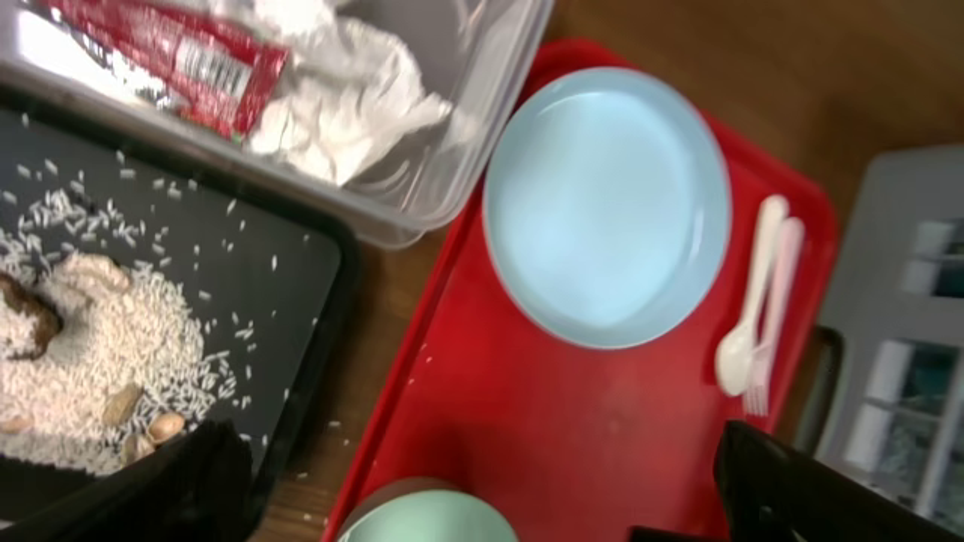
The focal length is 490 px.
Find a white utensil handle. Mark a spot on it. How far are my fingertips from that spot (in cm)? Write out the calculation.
Where the fingertips would meet: pixel (477, 444), depth ≈ 9.5 cm
White utensil handle: pixel (774, 210), depth ≈ 37.8 cm
Ahead = object depth − fingertip depth = 37.8 − 9.5 = 28.3 cm
Right of the fingertips ≈ 22.9 cm
Down from the fingertips ≈ -8.2 cm
Straight-line distance = √(ahead² + right² + down²) = √(28.3² + 22.9² + (-8.2)²) = 37.3 cm
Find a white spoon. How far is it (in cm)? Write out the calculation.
Location: (734, 351)
Edge pixels: (726, 393), (772, 196)
Apparent span = √((772 − 726)² + (393 − 196)²) = 202 px
Real span ≈ 15.6 cm
Distance from the camera = focal length × real span ÷ apparent span = 490 × 15.6 ÷ 202 = 37.8 cm
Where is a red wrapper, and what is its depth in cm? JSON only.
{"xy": [219, 66], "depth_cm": 24.0}
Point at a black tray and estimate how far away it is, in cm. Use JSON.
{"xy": [306, 291], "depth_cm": 28.9}
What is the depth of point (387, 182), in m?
0.29
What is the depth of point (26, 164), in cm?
24.7
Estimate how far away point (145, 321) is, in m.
0.26
